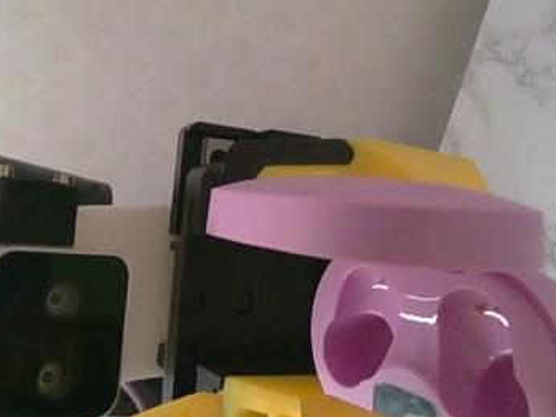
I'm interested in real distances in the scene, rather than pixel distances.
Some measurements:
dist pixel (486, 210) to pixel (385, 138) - 69 cm
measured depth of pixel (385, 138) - 76 cm
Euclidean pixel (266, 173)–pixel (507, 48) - 53 cm
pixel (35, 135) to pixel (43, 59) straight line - 8 cm
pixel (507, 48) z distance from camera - 61 cm
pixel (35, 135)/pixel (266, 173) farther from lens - pixel (35, 135)
